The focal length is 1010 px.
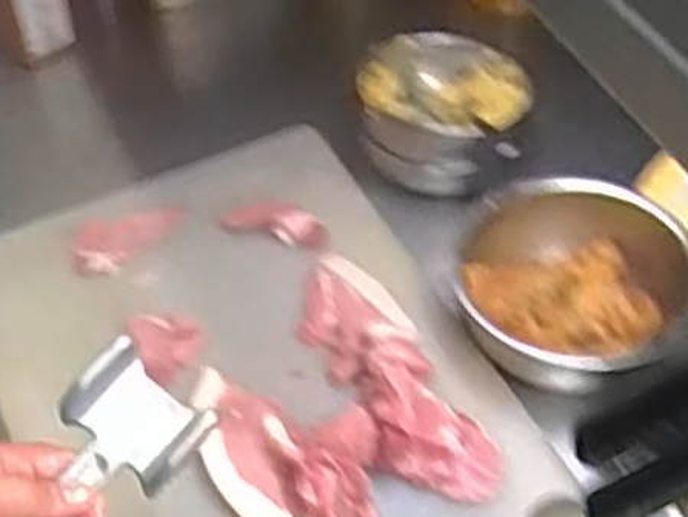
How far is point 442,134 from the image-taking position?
33.02 inches

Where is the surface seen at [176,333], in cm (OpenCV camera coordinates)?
(-13.0, 5.8, 77.5)

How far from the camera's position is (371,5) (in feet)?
3.803

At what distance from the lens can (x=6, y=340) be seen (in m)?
0.827

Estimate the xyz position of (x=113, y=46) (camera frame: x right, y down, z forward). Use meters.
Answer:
(-0.251, -0.230, 1.097)

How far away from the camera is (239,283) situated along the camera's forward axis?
843 millimetres

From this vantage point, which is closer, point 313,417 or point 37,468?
point 37,468

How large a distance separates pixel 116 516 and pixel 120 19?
60.9 cm

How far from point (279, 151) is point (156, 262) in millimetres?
162

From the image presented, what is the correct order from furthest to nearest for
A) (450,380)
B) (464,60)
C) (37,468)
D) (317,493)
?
(464,60) → (450,380) → (317,493) → (37,468)

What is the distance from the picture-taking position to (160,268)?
2.753 feet

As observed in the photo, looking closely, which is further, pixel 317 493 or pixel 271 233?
pixel 271 233

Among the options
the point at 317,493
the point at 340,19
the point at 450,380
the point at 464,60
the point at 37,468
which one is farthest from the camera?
the point at 340,19

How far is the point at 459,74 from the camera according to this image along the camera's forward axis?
0.957 metres

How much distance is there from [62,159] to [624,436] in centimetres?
94.0

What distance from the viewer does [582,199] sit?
83.0cm

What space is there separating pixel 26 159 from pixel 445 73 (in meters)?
0.520

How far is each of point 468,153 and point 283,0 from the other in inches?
15.46

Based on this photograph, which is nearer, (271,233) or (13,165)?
(271,233)

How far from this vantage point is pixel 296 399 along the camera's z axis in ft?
2.447

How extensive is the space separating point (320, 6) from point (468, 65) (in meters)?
0.275

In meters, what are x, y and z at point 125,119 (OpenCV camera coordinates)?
(-0.251, -0.160, 1.156)

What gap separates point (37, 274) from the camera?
2.752 ft
